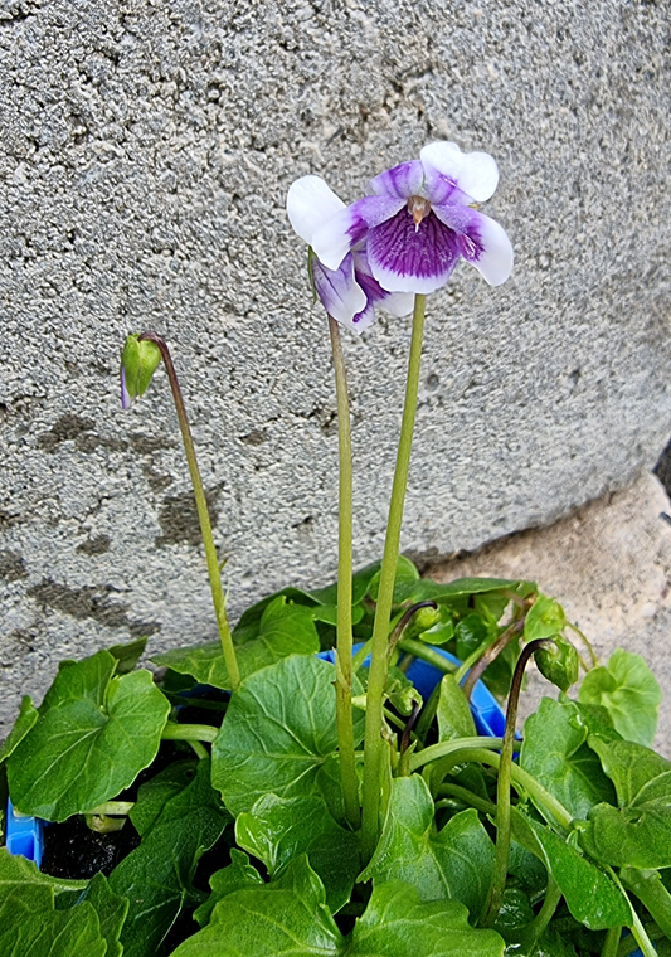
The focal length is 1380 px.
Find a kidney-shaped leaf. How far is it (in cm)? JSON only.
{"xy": [87, 739], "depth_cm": 21.7}
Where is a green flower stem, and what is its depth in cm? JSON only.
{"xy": [387, 602], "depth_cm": 17.5}
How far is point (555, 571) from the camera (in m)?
0.319
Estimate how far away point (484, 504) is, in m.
0.305
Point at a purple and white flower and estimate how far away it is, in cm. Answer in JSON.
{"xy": [418, 223], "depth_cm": 16.0}
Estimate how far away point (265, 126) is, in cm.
22.3
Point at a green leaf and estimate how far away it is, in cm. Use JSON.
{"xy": [270, 921], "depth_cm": 17.9}
